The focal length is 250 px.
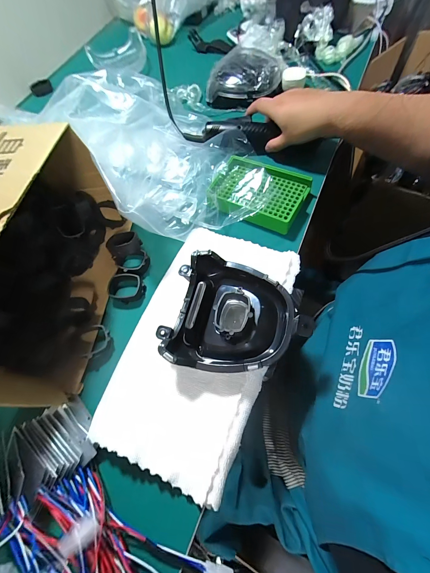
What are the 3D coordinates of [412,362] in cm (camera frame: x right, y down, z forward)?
(16.9, 6.6, 21.1)

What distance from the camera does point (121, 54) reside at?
613 mm

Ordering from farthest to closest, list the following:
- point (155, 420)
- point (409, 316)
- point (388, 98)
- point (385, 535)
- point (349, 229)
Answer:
point (349, 229)
point (388, 98)
point (155, 420)
point (409, 316)
point (385, 535)

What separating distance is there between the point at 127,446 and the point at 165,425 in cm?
4.1

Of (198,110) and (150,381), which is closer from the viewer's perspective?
(150,381)

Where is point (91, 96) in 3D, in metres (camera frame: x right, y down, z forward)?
(-0.183, -0.281, 0.366)

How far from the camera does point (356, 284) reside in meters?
0.312

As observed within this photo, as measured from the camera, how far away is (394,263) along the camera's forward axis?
0.270 metres

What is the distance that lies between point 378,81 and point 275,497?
0.807 m

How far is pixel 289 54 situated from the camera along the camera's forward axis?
0.510 meters

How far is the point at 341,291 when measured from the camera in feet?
1.097

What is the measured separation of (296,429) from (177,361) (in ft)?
0.654

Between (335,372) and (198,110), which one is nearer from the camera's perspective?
(335,372)

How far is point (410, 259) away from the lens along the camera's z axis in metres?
0.255

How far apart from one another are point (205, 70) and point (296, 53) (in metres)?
0.267

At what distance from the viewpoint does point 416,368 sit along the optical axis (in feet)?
0.674

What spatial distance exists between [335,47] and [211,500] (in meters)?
0.780

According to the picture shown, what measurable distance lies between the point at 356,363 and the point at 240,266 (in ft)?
0.541

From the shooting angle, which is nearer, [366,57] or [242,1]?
[366,57]

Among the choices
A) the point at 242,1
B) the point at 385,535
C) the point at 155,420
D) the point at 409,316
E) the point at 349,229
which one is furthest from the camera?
the point at 242,1

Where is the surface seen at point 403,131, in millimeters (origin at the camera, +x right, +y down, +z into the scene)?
(246, -201, 320)

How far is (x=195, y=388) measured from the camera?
0.281m

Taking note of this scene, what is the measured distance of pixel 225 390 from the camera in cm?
27.3
